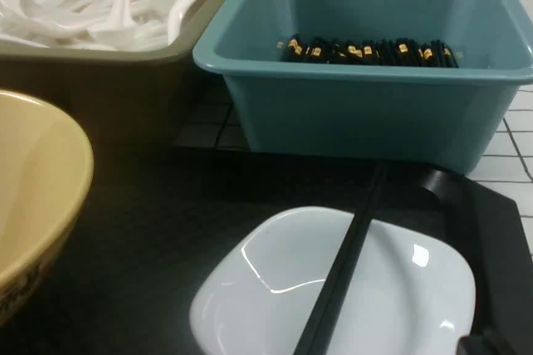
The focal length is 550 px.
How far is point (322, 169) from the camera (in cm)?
40.8
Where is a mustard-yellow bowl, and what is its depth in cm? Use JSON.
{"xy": [8, 163], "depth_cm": 31.8}
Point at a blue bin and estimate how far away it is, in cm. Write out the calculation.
Pixel: (408, 114)
Opposite edges: (228, 86), (518, 86)
Size in pixels = 518 - 228 = 290 px
Physical size ≈ 18.5 cm
Distance = focal length · physical size / size in pixels = 550 · 18.5 / 290 = 35.1 cm
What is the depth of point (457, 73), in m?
0.345
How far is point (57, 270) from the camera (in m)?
0.332
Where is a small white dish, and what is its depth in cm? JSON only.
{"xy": [405, 317], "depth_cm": 29.6}
